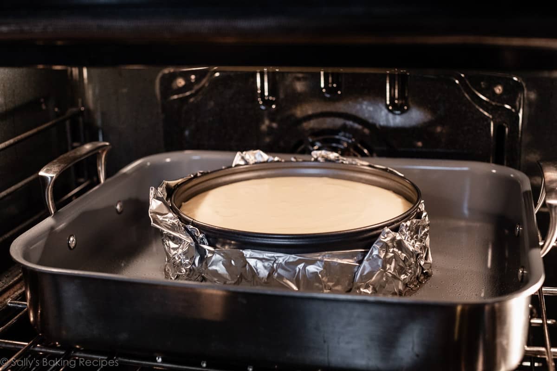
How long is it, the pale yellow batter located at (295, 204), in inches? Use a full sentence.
Measured end to end, the pale yellow batter located at (295, 204) is approximately 9.0 in.
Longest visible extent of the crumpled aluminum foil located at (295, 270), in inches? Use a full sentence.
End to end, the crumpled aluminum foil located at (295, 270) spans about 9.1 in.
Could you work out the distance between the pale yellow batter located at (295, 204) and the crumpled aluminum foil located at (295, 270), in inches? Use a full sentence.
The straight-line distance between the pale yellow batter located at (295, 204) and the crumpled aluminum foil located at (295, 270) is 5.7 in.
